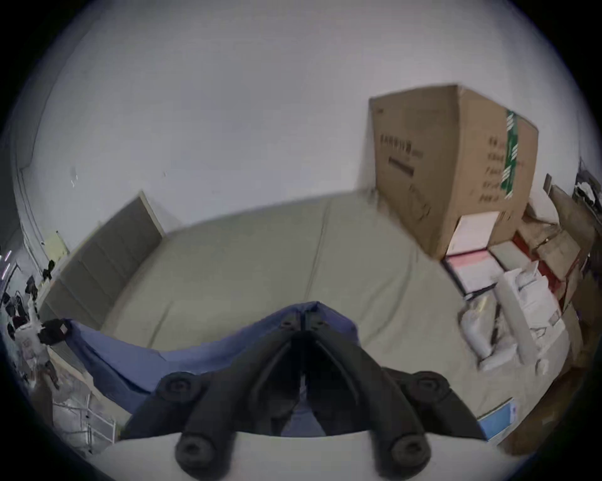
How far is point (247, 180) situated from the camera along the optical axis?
36.45 inches

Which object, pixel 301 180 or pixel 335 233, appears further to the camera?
pixel 301 180

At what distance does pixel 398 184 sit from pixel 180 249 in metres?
1.129

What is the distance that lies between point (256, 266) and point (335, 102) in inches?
32.74

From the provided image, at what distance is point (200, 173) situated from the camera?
0.879m

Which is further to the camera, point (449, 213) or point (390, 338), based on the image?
point (449, 213)

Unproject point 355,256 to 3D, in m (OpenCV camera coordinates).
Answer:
(0.174, 0.049, 0.554)

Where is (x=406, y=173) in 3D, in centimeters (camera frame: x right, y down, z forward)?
(38.8, -24.9, 54.9)

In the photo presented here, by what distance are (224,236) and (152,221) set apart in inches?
28.42

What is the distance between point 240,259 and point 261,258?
9.0 cm

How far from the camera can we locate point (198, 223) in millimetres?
1069

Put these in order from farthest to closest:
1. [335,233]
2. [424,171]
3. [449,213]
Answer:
1. [335,233]
2. [424,171]
3. [449,213]

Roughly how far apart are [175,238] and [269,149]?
824 millimetres

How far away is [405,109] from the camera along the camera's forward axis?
0.416 m

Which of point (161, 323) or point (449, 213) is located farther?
point (161, 323)

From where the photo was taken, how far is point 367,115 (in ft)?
2.348

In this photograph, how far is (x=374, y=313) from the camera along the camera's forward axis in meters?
0.386

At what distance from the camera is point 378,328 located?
354mm

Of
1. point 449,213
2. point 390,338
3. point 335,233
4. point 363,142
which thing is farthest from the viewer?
point 363,142

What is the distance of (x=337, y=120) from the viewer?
74.1 cm

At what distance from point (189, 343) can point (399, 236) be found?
2.534ft

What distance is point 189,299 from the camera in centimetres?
53.6

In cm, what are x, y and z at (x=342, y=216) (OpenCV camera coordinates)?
(18.0, -10.6, 75.7)
